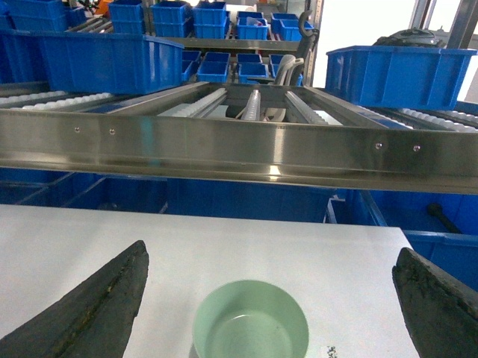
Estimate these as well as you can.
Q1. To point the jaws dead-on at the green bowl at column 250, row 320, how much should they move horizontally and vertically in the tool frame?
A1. Left 0.005 metres / down 0.257 metres

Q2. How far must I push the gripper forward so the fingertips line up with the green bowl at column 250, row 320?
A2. Approximately 0.156 metres

